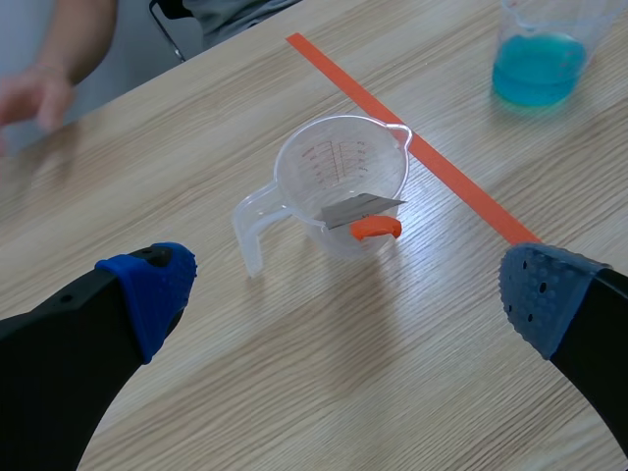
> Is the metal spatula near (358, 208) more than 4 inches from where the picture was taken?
yep
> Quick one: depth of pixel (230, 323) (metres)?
0.316 metres
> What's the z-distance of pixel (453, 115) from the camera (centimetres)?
38.4 centimetres
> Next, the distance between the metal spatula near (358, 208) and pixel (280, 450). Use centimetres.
17.3 centimetres
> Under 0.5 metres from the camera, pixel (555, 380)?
yep
